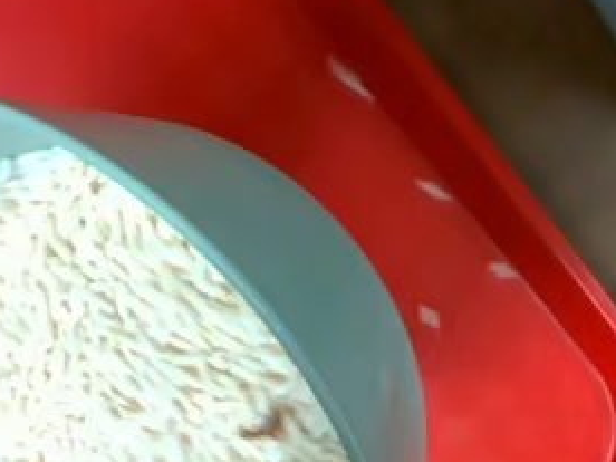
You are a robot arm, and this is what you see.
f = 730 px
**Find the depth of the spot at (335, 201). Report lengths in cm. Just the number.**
21

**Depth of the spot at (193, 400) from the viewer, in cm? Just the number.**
14

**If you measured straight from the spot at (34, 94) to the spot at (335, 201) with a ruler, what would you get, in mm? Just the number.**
83

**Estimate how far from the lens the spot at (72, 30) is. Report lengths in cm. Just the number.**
20

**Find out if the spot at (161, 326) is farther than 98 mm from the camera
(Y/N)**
Y

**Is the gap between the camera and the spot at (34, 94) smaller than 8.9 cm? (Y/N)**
N

